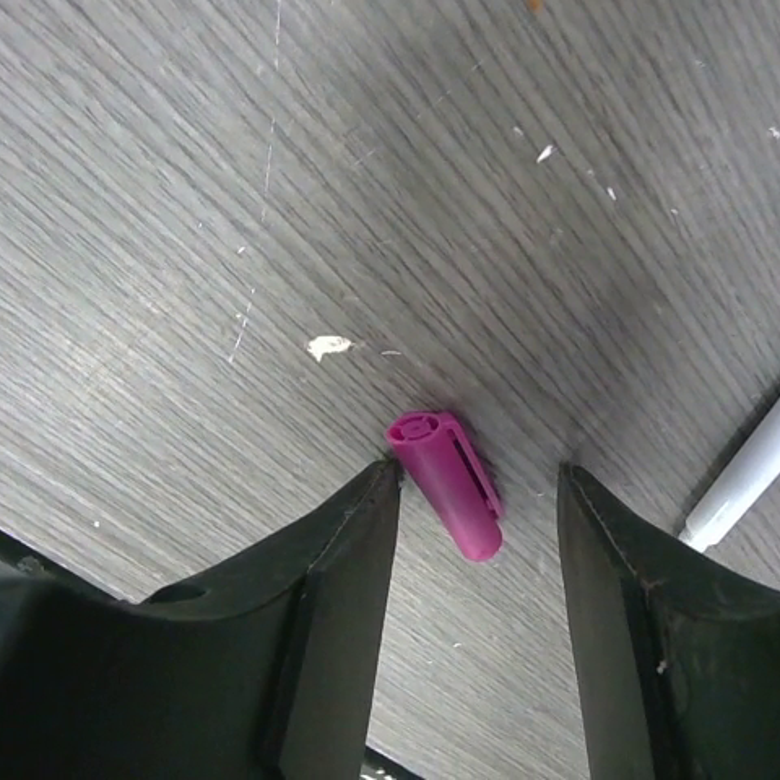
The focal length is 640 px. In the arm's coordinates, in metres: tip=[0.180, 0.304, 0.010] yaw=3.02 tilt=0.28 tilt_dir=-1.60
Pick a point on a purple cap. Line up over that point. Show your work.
Purple cap: pixel (431, 446)
Going straight down, the gripper lands at: (475, 473)
Error right in the picture ≈ -0.009 m
Error up in the picture ≈ 0.014 m
Picture right, in the arm's axes = (cos(yaw), sin(yaw)) = (cos(3.02), sin(3.02)) = (-0.993, 0.121)
Picture up, in the arm's axes = (-sin(yaw), cos(yaw)) = (-0.121, -0.993)
Move = error right · picture right + error up · picture up = -0.009 · (-0.993, 0.121) + 0.014 · (-0.121, -0.993) = (0.007, -0.015) m
Target = tip + move = (0.180, 0.304) + (0.007, -0.015) = (0.187, 0.289) m
Distance to move = √(0.007² + (-0.015)²) = 0.017 m
Already lined up (within 0.02 m)? 0.017 < 0.02, so yes
